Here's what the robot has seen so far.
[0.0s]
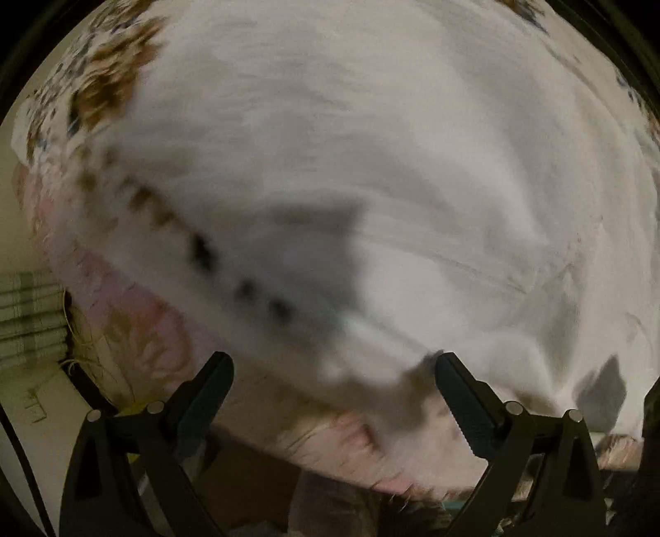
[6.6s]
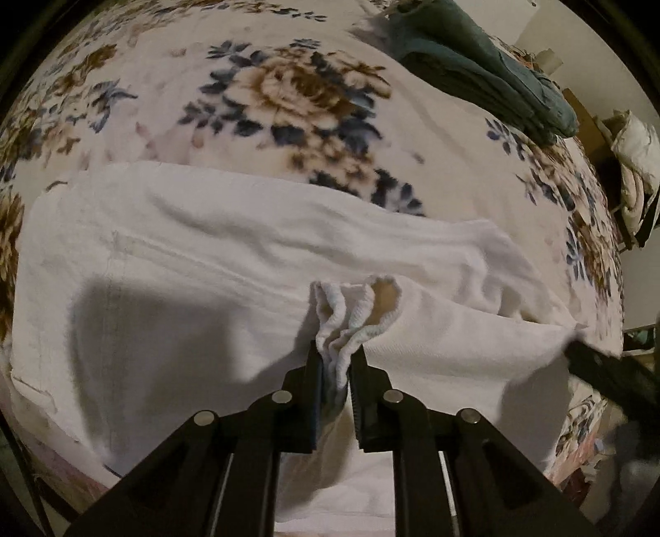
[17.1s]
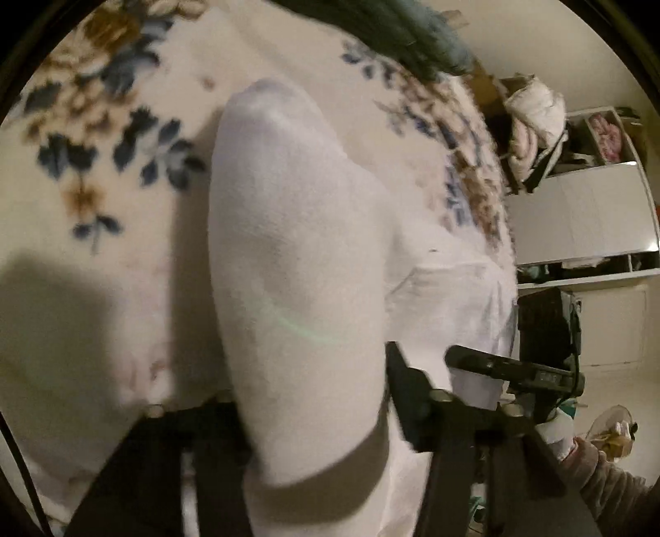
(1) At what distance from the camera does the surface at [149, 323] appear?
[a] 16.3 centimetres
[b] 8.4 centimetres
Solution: [b] 8.4 centimetres
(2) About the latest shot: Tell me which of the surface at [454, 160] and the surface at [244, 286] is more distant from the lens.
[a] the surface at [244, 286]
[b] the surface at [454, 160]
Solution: [b] the surface at [454, 160]
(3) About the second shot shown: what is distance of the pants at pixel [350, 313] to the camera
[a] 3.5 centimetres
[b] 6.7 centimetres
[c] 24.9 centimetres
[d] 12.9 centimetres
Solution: [d] 12.9 centimetres
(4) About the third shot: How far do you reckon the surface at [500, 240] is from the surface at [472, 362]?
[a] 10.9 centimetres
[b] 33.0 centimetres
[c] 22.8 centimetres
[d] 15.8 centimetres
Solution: [b] 33.0 centimetres
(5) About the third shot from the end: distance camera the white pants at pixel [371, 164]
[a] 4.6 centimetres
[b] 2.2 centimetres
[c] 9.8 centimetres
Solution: [c] 9.8 centimetres
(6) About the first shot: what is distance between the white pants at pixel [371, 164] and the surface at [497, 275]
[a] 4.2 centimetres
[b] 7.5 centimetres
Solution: [b] 7.5 centimetres
